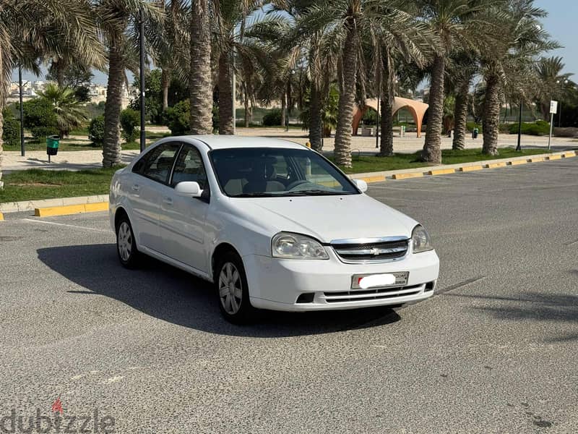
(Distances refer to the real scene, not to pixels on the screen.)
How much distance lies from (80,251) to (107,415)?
5.68 metres

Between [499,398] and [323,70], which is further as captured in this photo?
[323,70]

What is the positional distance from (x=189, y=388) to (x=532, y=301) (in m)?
3.90

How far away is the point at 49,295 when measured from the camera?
7.27 meters

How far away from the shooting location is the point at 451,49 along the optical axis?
30938 millimetres

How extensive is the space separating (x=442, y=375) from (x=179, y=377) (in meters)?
1.77

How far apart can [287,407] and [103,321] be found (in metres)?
2.42

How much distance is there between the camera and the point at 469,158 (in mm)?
34750

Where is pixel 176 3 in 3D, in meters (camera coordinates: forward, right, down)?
(21.81, -3.25, -6.16)

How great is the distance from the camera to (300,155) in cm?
776

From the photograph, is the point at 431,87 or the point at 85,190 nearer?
the point at 85,190

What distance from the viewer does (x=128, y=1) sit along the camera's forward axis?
20.2 metres

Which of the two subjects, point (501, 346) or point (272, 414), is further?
point (501, 346)

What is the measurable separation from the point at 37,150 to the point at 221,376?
3053 centimetres

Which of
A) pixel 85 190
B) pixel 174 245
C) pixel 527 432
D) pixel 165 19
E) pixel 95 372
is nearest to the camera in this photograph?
pixel 527 432

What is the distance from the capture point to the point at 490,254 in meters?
9.81

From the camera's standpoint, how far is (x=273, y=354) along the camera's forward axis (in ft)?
18.2

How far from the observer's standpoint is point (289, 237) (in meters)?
5.93

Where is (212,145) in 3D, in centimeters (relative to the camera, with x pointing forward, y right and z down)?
(748, -76, -71)

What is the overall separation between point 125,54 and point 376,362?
2094 cm

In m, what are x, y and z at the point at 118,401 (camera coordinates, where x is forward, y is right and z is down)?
(4.56, -1.03, 1.11)

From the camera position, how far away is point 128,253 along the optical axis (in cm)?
846

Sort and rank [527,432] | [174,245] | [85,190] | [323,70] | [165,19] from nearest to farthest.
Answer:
[527,432], [174,245], [85,190], [165,19], [323,70]
